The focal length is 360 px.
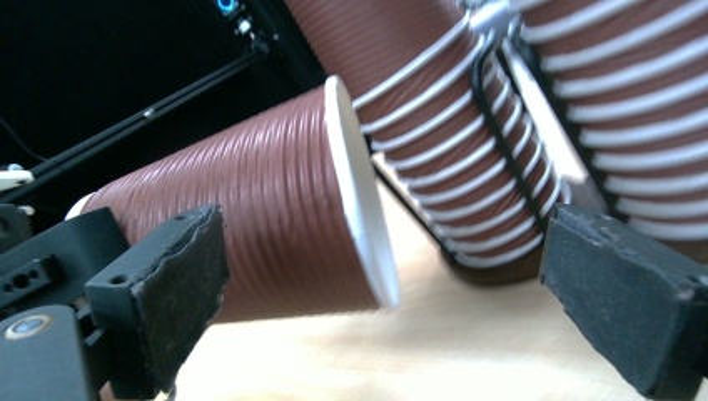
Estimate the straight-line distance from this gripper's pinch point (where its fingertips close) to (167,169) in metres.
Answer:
0.08

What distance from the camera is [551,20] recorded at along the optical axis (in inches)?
5.67

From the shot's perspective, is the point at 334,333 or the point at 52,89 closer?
the point at 334,333

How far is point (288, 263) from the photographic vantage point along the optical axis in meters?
0.11

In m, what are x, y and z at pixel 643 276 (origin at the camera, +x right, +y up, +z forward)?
(0.050, -0.013, 0.062)

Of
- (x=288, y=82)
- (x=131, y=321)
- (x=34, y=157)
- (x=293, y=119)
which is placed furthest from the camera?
(x=288, y=82)

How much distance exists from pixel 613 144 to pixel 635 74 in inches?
1.28

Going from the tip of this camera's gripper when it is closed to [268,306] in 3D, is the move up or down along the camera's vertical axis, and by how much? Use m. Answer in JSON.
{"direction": "down", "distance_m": 0.029}

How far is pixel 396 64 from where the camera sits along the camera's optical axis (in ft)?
0.59

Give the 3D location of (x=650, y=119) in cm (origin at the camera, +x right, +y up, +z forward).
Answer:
(12.0, 3.3, 14.5)

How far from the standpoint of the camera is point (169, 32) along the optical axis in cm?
123.4

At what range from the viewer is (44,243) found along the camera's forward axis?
0.11 m

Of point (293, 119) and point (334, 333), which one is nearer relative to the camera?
point (293, 119)

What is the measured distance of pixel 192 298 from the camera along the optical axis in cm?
7.6

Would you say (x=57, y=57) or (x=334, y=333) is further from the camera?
(x=57, y=57)

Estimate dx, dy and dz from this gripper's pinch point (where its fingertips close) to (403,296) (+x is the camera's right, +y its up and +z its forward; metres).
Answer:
(0.030, -0.068, 0.167)

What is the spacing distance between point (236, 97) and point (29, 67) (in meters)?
0.58

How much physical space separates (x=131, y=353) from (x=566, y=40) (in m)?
0.17

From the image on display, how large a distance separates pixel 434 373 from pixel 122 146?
1.23 metres

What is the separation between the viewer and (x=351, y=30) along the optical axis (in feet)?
0.59

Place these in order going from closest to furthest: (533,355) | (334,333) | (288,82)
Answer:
(533,355) < (334,333) < (288,82)

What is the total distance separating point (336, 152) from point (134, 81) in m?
1.33

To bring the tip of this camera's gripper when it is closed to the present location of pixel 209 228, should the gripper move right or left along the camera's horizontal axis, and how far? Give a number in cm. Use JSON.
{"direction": "left", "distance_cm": 4.2}

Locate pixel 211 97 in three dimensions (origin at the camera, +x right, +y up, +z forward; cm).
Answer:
(-50.3, 36.3, 128.3)

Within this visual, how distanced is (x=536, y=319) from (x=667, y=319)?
148 millimetres

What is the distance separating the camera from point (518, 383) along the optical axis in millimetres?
170

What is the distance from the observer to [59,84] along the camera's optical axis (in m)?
1.06
